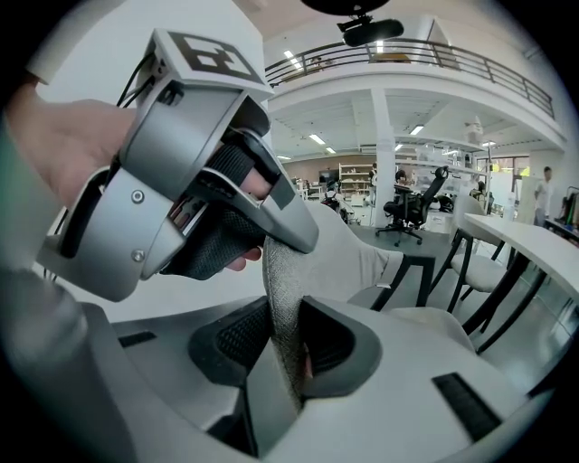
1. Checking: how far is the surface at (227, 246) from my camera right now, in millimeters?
Approximately 111 millimeters
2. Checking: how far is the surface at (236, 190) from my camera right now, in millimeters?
Approximately 81 millimeters
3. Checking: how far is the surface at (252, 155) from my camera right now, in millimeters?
Approximately 88 millimeters
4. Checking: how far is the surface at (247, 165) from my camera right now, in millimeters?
Approximately 86 millimeters
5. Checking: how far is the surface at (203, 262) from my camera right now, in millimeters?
Approximately 104 millimeters
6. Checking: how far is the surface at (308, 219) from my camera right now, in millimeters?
Approximately 119 millimeters
